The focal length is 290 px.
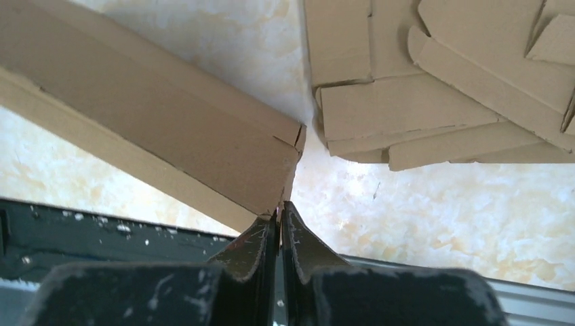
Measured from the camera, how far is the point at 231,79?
0.34m

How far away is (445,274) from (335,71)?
287 millimetres

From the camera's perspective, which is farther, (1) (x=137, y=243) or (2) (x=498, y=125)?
(1) (x=137, y=243)

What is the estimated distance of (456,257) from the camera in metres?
0.38

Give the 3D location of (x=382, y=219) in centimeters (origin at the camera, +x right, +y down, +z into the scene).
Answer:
(11.9, 6.9, 37.0)

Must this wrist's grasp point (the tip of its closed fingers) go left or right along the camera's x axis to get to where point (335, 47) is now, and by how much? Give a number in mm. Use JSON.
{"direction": "right", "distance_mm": 51}

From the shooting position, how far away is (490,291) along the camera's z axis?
0.104 feet

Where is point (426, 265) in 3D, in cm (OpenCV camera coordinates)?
(18.3, 13.3, 38.3)

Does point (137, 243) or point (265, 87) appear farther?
point (137, 243)

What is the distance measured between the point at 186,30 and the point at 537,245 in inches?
19.75

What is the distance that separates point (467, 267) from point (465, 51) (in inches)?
10.61

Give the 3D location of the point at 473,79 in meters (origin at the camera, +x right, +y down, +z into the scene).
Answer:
(0.187, -0.086, 0.293)

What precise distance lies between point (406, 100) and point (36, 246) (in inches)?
20.05

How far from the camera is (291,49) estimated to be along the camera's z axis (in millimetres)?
327

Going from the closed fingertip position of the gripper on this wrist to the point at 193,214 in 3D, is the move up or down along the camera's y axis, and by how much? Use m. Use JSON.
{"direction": "down", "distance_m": 0.043}

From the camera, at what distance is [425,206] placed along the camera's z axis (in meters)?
0.36

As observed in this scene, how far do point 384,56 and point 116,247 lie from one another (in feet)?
1.34

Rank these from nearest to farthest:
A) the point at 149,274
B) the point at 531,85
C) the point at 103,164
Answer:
the point at 149,274 < the point at 531,85 < the point at 103,164

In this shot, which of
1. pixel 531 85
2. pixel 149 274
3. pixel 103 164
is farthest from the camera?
pixel 103 164

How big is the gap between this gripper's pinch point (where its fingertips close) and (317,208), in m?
0.23

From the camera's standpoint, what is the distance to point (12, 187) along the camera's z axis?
38.2 cm

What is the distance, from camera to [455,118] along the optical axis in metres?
0.31

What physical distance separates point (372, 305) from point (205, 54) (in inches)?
13.71

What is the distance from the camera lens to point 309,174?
0.36 metres

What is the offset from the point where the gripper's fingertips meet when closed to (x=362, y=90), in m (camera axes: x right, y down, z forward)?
(0.081, -0.097, 0.154)

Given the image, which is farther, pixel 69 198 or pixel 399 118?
pixel 69 198

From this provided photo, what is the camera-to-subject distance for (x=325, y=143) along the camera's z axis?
35.0 cm
